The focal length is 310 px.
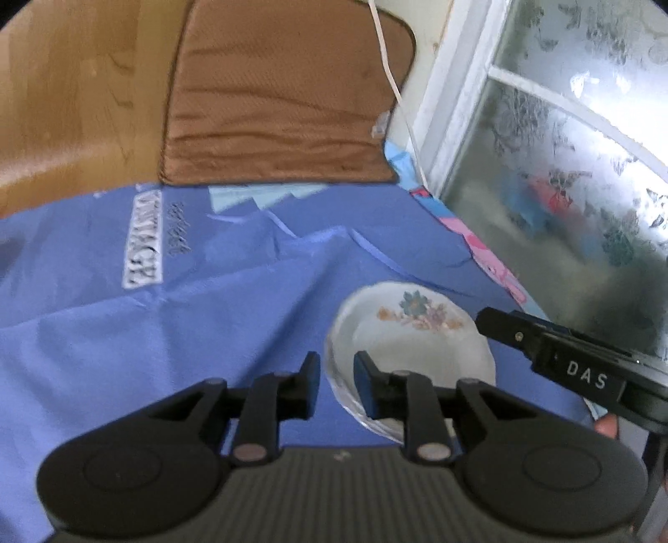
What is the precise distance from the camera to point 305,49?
0.34 metres

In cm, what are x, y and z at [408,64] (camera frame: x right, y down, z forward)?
(11.4, -37.9, 42.5)

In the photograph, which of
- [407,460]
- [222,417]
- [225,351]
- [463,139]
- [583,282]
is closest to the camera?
[407,460]

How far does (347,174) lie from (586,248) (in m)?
0.37

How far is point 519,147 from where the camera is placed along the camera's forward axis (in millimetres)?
404

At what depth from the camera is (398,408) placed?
0.10 meters

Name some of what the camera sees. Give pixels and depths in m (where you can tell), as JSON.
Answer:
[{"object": "window", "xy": [564, 167]}, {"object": "plate", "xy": [411, 347], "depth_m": 0.176}]

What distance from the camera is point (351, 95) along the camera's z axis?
0.42 meters

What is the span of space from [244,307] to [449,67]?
0.52 m

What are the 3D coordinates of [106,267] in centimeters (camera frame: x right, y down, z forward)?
(-20.7, -1.7, 21.6)

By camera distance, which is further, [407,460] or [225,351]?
[225,351]

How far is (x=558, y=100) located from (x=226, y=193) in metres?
0.49

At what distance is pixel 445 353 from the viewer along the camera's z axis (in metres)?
0.18

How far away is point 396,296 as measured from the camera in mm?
192

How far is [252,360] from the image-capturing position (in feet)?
0.60

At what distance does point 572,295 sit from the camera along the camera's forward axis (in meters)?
0.38

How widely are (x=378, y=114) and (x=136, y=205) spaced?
0.40 m

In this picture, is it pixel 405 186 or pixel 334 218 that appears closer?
pixel 334 218
